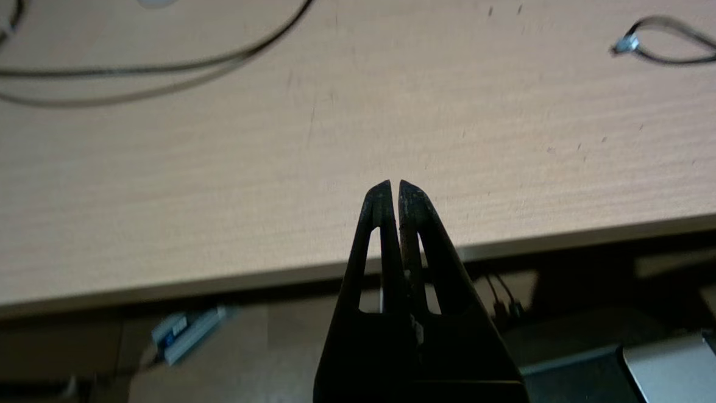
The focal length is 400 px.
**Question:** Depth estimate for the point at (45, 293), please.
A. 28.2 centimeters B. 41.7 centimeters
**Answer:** A.

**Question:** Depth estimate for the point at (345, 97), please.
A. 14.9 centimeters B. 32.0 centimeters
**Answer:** B.

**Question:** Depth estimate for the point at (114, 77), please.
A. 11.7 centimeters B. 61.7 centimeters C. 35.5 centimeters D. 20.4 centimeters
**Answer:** C.

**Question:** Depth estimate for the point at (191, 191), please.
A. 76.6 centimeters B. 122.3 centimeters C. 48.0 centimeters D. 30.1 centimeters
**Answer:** D.

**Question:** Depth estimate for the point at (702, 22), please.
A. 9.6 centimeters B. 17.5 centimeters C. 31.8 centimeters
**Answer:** C.

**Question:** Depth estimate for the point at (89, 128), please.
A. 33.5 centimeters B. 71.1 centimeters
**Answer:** A.

